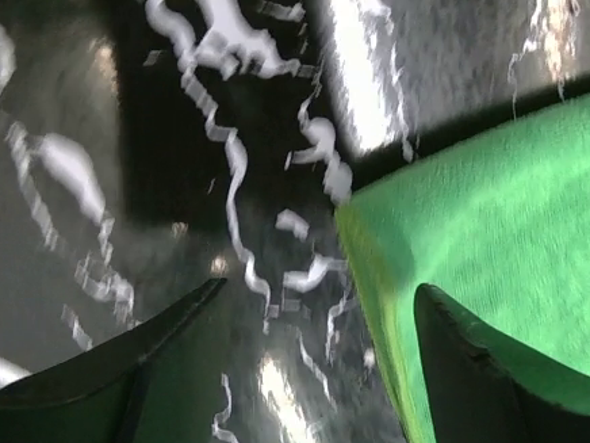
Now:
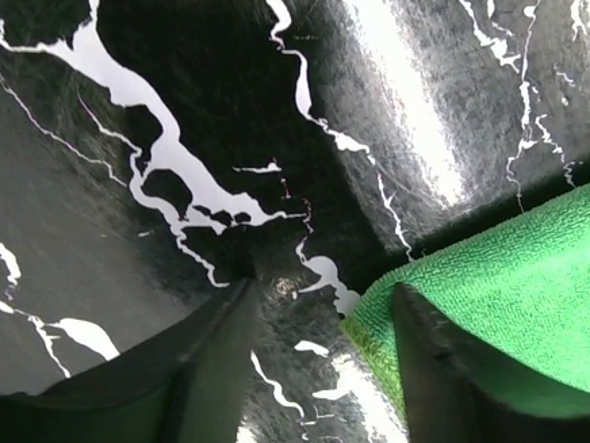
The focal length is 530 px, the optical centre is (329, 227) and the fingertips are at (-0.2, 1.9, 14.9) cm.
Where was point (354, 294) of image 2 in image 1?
[346, 169]
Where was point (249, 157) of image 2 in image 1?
out of view
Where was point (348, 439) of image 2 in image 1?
[308, 339]
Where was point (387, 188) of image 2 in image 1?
[398, 62]
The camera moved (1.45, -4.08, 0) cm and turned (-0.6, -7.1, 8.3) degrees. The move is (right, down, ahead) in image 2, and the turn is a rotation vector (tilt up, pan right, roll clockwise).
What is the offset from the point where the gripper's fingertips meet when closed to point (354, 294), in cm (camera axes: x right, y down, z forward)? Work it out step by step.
Match in image 1: (346, 169)
Lens distortion: small
Corrected for the turn = (346, 169) rotated by (0.6, 7.1, -8.3) degrees = (403, 156)
Shift in y = 156 − 294 = -138 px
Pixels from centre = 156 − 227 = -71 px
Depth = (focal length × move down − pixels from centre × move ahead) / shift = (530 × (-4.08) − (-71) × 0) / (-138) = (-2162.4 − 0) / (-138) = -2162.4 / (-138) = 15.7 cm
Right of the camera = (x − centre x) × depth / focal length = (354 − 329) × 15.7 / 530 = 0.7 cm
Down from the camera = (y − centre y) × depth / focal length = (294 − 227) × 15.7 / 530 = 2.0 cm
Offset = (right, down, depth) − fingertips = (0.7, 2.0, 15.7) − (-0.2, 1.9, 14.9) = (0.9, 0.1, 0.8) cm
Between the fingers? yes
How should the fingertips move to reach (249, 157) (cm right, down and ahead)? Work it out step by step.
Match in image 1: out of view, so can't triangulate
Depth ≈ 13.2 cm
Right of the camera = (x − centre x) × depth / focal length = (249 − 329) × 13.2 / 530 = -2.0 cm
Down from the camera = (y − centre y) × depth / focal length = (157 − 227) × 13.2 / 530 = -1.7 cm
Offset = (right, down, depth) − fingertips = (-2.0, -1.7, 13.2) − (-0.2, 1.9, 14.9) = (-1.8, -3.6, -1.7) cm
Between the fingers? no
